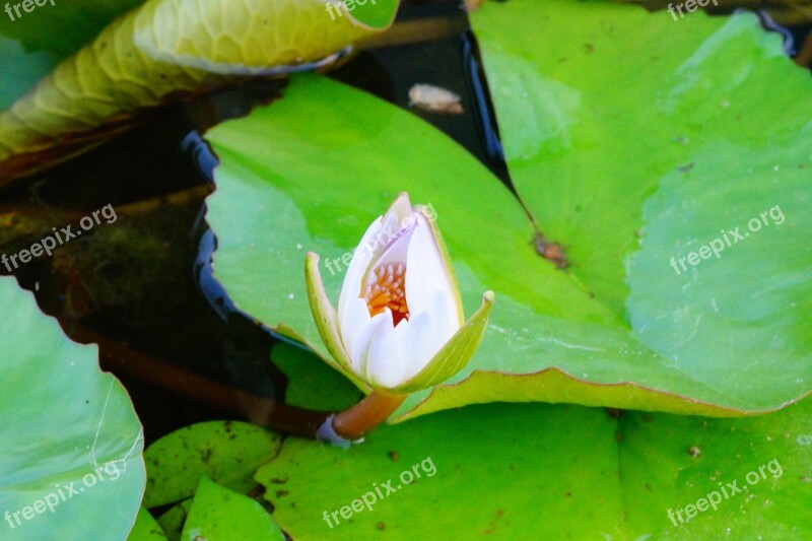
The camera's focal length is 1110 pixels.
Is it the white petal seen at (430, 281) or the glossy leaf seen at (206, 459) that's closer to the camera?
white petal
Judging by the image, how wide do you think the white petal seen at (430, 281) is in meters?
0.013
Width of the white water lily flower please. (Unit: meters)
0.053
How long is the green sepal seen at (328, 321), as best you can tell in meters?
0.045
